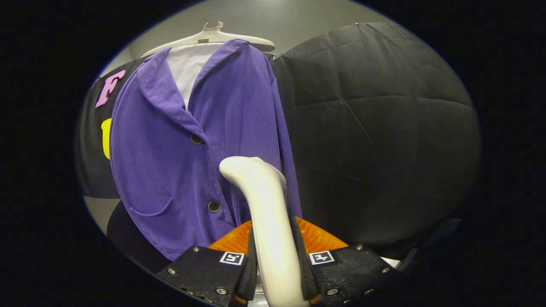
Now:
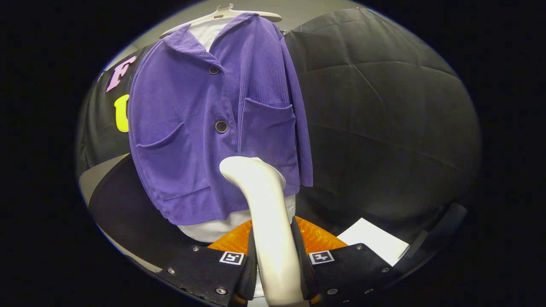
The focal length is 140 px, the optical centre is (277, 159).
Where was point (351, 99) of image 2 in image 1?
[340, 140]
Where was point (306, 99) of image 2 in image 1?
[293, 138]
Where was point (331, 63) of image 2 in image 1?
[321, 100]
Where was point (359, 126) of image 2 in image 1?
[348, 169]
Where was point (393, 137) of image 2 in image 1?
[382, 179]
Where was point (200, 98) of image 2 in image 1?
[185, 174]
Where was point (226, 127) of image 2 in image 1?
[218, 208]
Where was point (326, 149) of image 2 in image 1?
[315, 190]
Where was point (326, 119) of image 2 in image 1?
[314, 160]
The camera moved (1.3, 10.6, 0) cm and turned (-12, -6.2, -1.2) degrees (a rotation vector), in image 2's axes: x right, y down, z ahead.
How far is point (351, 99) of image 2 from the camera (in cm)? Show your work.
In image 1: (340, 140)
Lens distortion: too large to triangulate
Depth by eye: about 51.0 cm
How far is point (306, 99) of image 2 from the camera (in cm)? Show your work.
In image 1: (293, 138)
Lens distortion: too large to triangulate
Depth by eye: about 77.4 cm
